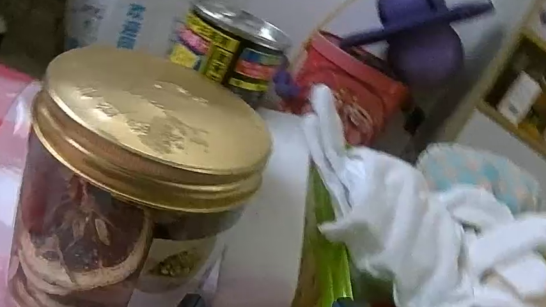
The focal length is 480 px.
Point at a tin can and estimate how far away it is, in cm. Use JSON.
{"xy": [236, 50], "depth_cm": 20.6}
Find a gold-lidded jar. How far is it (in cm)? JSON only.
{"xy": [144, 160], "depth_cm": 12.5}
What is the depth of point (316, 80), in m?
1.019
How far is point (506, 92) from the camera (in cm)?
91.9
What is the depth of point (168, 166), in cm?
12.7
